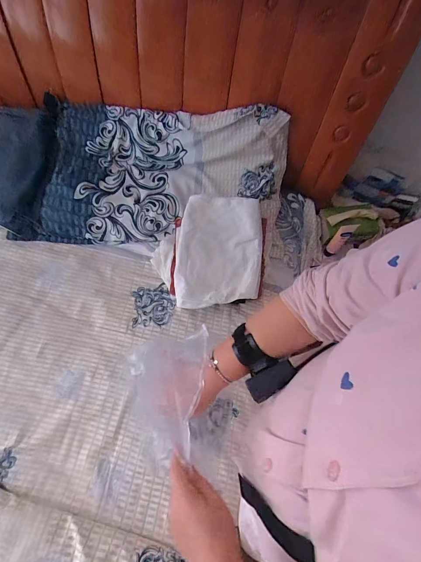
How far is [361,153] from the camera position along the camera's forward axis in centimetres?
90.5

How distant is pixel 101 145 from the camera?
0.908 m

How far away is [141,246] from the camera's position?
895 mm

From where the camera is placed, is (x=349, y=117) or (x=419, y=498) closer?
(x=419, y=498)

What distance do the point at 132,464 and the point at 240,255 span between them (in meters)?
0.543

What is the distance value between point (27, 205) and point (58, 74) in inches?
15.67

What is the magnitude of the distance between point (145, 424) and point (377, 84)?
959mm

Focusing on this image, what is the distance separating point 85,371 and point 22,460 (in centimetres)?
21.2

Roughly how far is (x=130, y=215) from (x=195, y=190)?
0.205 m

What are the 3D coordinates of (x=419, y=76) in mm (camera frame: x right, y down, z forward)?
(509, -499, 727)

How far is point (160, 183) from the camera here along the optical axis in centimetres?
91.1

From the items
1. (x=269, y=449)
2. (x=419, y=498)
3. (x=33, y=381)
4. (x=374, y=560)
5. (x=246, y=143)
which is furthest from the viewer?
(x=246, y=143)

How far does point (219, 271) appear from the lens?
76.1 centimetres

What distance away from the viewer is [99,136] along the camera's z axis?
90.5 centimetres

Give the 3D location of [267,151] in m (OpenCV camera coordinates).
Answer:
(0.156, -0.356, 0.823)

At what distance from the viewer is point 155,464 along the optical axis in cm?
63.6

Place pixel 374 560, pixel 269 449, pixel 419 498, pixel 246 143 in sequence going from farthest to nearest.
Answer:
pixel 246 143, pixel 269 449, pixel 374 560, pixel 419 498

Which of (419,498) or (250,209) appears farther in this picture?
(250,209)

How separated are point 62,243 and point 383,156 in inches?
40.50

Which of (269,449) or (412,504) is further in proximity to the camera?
(269,449)

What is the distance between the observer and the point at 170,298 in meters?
0.819

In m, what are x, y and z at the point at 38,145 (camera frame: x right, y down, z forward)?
(-0.503, -0.396, 0.870)

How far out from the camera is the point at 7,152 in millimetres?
860
